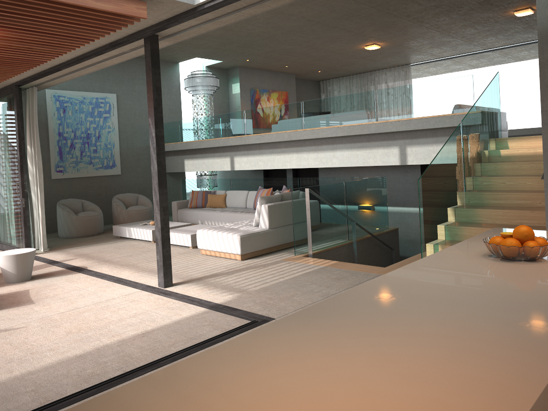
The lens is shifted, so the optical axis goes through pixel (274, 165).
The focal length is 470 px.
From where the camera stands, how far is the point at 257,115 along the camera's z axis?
10.3 metres

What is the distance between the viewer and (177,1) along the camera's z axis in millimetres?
4409

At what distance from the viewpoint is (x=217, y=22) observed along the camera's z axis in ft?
16.9

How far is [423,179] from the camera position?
209 inches

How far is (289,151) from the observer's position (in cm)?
987

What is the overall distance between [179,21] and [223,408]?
4441 millimetres

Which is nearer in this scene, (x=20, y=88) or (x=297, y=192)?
(x=297, y=192)

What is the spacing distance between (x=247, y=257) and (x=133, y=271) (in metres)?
1.58

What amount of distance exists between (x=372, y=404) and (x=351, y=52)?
13020mm

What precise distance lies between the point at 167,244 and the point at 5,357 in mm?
2078

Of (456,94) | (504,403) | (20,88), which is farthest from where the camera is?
(20,88)

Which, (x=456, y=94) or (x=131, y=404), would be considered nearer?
(x=131, y=404)

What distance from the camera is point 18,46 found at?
16.5 ft

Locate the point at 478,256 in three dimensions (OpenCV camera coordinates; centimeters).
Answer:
(102, 45, 236)

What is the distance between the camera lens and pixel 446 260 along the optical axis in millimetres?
2297

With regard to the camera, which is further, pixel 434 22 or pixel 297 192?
pixel 434 22

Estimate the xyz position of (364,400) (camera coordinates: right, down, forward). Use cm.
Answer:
(20, 52, 104)

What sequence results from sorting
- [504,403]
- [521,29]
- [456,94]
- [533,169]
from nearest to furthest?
[504,403], [533,169], [456,94], [521,29]

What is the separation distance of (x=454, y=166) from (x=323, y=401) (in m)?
5.36

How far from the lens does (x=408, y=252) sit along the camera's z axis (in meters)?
9.96

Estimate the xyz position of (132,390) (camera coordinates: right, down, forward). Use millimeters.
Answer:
(-343, 545, 1145)

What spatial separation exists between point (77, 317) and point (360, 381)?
425 centimetres

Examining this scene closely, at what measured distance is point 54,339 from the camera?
4.09m
